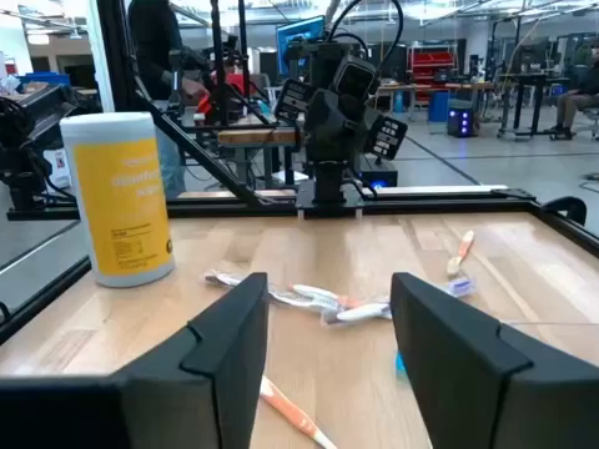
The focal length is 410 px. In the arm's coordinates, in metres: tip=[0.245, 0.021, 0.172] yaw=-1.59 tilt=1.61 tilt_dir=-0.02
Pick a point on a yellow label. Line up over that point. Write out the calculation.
Yellow label: at (130, 198)
Where the gripper would land: below the picture
Gap right in the picture ≈ -0.216 m
Gap up in the picture ≈ 0.374 m
Picture right, in the arm's axes = (cos(yaw), sin(yaw)) = (cos(-1.59), sin(-1.59)) = (-0.019, -1.000)
Picture up, in the arm's axes = (-sin(yaw), cos(yaw)) = (1.000, -0.019)
Move = gap right × picture right + gap up × picture up = -0.216 × (-0.019, -1.000) + 0.374 × (1.000, -0.019) = (0.378, 0.209) m
New position = tip + move = (0.245, 0.021) + (0.378, 0.209) = (0.623, 0.230) m
Length of the move = √(0.378² + 0.209²) = 0.432 m
Lined up to begin with (within 0.02 m)? 0.432 ≥ 0.02, so no
